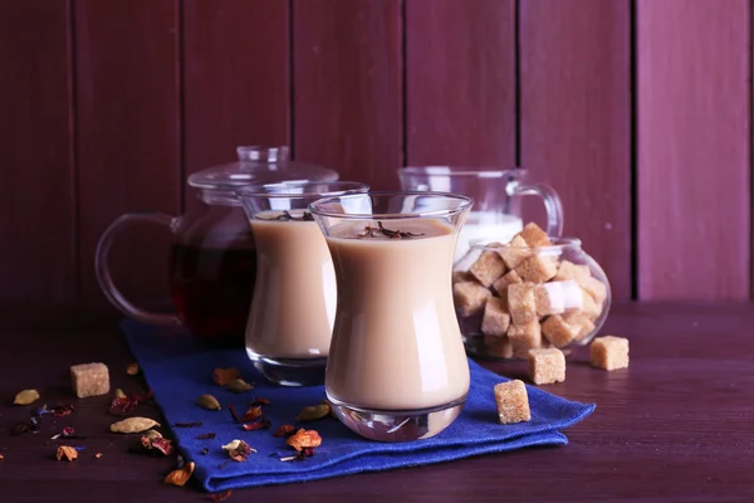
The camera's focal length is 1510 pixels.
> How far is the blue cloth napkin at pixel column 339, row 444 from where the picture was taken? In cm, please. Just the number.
63.0
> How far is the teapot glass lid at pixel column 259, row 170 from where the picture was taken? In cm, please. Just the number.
79.4
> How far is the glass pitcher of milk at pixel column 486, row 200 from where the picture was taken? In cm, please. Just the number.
84.8
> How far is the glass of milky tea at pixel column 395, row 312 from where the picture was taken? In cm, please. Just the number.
63.3
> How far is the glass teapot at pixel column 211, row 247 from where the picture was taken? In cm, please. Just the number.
78.1
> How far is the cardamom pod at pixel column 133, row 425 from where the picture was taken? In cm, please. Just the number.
65.9
